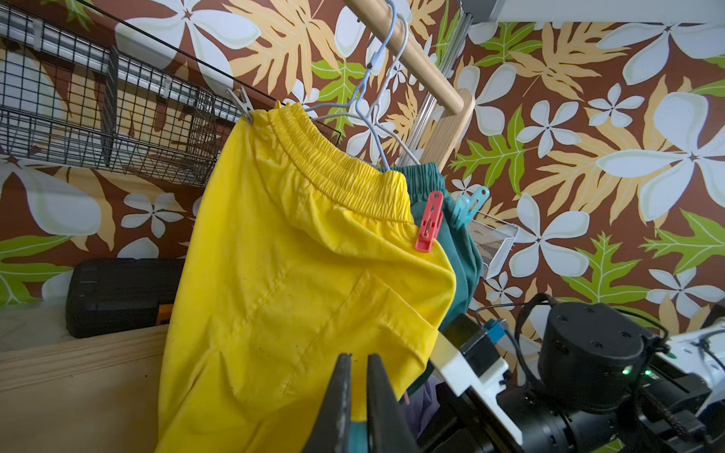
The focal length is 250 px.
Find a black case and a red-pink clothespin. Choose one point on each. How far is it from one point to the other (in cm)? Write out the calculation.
Black case: at (117, 294), depth ≈ 41.7 cm
Red-pink clothespin: at (429, 221), depth ≈ 23.3 cm
Offset across the image ≈ 47.5 cm
Depth offset = 41.7 - 23.3 = 18.4 cm
Straight-line distance = sqrt(offset across the image^2 + depth offset^2) = sqrt(47.5^2 + 18.4^2) = 50.9 cm
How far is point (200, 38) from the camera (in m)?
0.428
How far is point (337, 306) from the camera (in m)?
0.257
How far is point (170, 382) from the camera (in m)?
0.274
